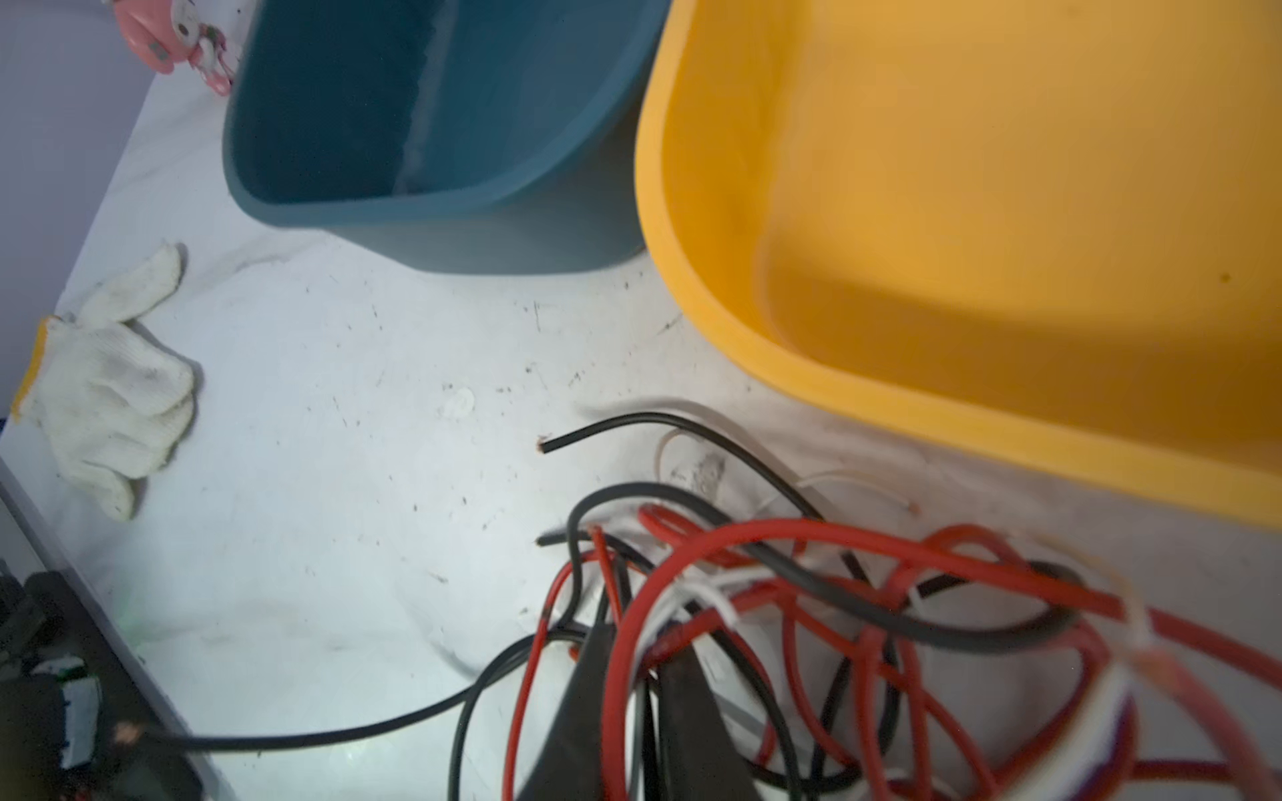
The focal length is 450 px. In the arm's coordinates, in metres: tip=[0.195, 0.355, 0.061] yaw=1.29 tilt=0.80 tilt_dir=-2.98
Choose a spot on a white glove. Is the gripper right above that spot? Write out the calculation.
White glove: at (111, 396)
Where the gripper would land: (686, 603)
Offset right in the image ≈ -0.329 m
Offset up in the image ≈ 0.083 m
Image right, in the arm's axes = (cos(yaw), sin(yaw)) = (cos(1.29), sin(1.29)) = (0.277, 0.961)
Image up, in the arm's axes = (-sin(yaw), cos(yaw)) = (-0.961, 0.277)
Move = offset right × image right + offset up × image up = -0.329 × (0.277, 0.961) + 0.083 × (-0.961, 0.277) = (-0.171, -0.293) m
Goal = tip + move = (0.195, 0.355) + (-0.171, -0.293) = (0.024, 0.062) m
Length of the move = √((-0.171)² + (-0.293)²) = 0.339 m
Lined up (within 0.02 m)? 0.339 ≥ 0.02, so no
